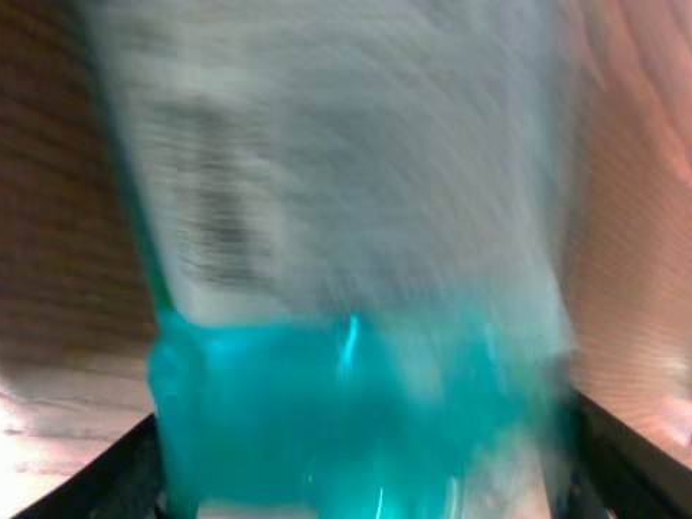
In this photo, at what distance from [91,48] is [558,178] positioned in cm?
15.8

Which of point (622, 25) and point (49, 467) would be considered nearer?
point (49, 467)

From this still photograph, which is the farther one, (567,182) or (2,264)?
(567,182)

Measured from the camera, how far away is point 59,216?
89 millimetres

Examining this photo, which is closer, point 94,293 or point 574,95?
point 94,293

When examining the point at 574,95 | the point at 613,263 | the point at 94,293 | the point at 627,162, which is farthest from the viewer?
the point at 613,263

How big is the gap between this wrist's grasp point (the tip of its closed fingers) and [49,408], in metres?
0.064

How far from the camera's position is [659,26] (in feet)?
0.612

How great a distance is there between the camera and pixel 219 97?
10.1 centimetres

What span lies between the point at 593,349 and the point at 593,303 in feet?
0.098

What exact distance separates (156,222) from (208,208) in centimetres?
1.2

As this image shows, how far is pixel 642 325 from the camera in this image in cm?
26.5

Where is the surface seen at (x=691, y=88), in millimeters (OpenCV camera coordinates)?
(165, -82, 217)

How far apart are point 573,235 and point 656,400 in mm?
204

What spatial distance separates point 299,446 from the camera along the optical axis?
7.7 centimetres

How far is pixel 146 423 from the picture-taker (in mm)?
79

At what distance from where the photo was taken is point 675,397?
33.9cm

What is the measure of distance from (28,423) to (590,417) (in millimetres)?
107

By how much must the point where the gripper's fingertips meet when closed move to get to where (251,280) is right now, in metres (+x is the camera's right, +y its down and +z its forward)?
(-0.025, -0.029, 0.020)

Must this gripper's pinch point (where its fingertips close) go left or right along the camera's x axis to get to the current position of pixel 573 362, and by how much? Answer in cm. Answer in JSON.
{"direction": "right", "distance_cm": 11.1}

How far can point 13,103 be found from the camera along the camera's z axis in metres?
0.080

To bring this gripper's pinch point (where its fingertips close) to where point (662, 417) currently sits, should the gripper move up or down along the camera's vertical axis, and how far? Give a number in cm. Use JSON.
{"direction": "down", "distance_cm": 8.2}

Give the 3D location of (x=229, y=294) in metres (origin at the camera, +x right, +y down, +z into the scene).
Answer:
(-0.028, 0.008, 0.113)

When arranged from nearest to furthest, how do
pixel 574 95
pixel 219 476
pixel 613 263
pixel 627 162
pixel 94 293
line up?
pixel 219 476, pixel 94 293, pixel 574 95, pixel 627 162, pixel 613 263

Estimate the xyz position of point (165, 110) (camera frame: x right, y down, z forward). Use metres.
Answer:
(-0.037, -0.030, 0.096)

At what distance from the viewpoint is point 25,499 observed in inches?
3.97

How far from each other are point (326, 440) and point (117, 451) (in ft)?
0.105
